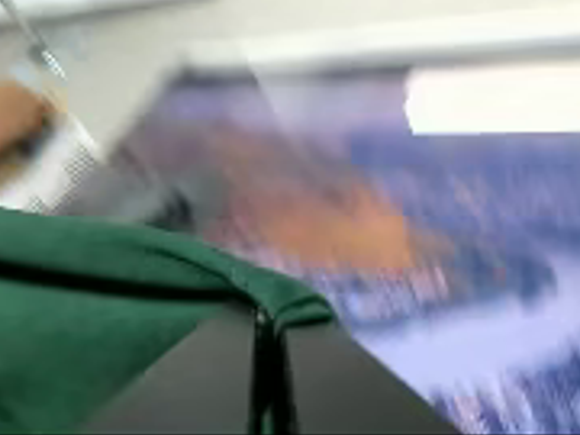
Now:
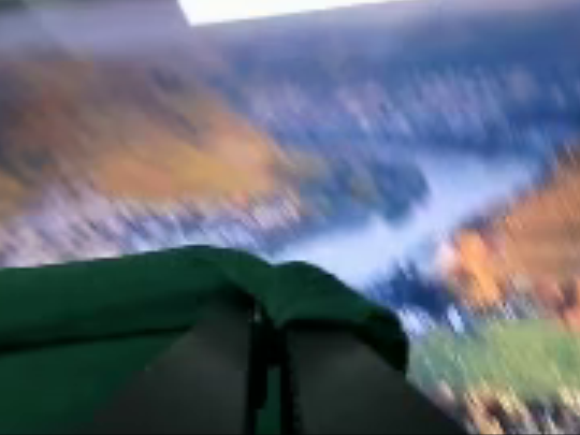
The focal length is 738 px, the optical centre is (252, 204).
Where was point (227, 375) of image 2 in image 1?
on the gripper
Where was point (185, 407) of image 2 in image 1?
on the gripper
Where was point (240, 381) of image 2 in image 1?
on the gripper
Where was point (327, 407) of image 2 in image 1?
on the gripper
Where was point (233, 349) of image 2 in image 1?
on the gripper
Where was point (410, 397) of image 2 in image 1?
on the gripper
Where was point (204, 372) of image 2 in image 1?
on the gripper
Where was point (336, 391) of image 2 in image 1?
on the gripper
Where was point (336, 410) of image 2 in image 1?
on the gripper
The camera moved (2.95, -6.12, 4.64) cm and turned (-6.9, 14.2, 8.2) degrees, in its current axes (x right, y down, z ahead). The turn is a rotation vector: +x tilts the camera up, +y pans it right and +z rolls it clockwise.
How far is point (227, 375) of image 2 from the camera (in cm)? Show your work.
Same point in image 1: it moves with the camera, so can't triangulate
Depth by eye ≈ 11.7 cm
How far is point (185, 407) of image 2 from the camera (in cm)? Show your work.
Same point in image 1: it moves with the camera, so can't triangulate
Depth by eye ≈ 10.5 cm
